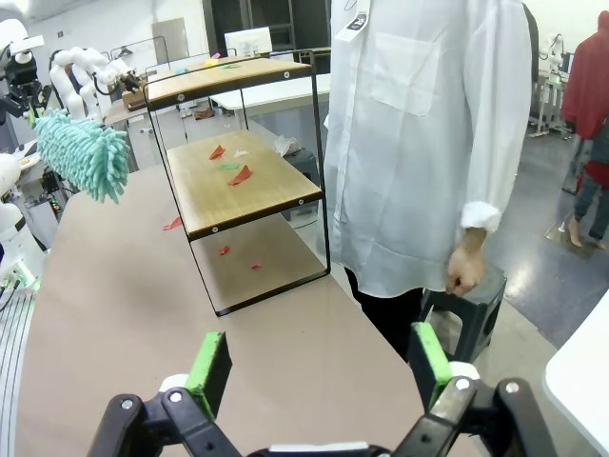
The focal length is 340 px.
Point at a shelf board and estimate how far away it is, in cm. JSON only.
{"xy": [212, 204], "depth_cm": 49.5}
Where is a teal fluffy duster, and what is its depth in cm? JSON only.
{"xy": [88, 152], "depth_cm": 38.9}
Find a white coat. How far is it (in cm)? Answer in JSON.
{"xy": [430, 92], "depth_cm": 46.1}
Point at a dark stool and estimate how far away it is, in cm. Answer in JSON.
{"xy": [477, 309], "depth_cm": 104.4}
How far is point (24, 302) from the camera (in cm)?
77.5
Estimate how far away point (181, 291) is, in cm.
58.1
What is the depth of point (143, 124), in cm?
403.8
